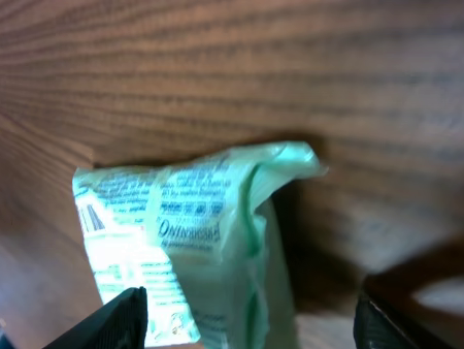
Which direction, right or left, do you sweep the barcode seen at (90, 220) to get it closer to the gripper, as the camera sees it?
right
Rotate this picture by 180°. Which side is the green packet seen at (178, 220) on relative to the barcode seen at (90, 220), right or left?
left
